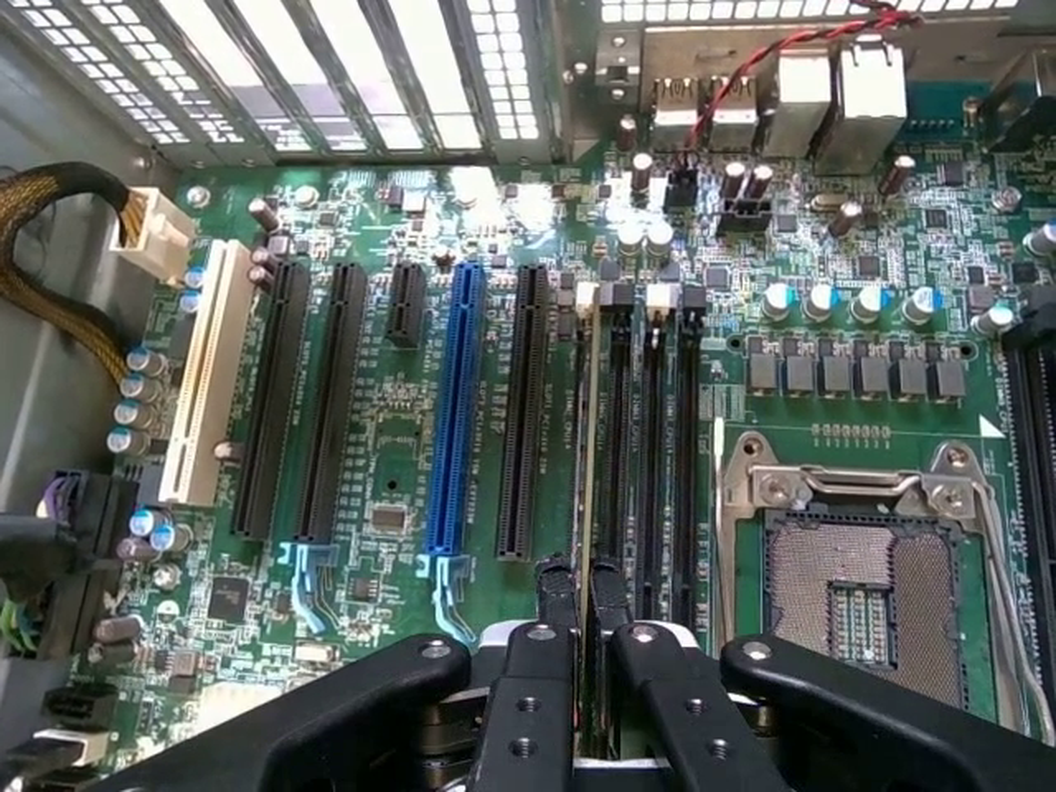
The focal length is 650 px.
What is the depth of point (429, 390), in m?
0.207
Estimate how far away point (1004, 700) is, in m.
0.165
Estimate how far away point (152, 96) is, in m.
0.203
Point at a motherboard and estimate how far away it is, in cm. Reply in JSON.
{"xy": [500, 370], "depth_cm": 20.6}
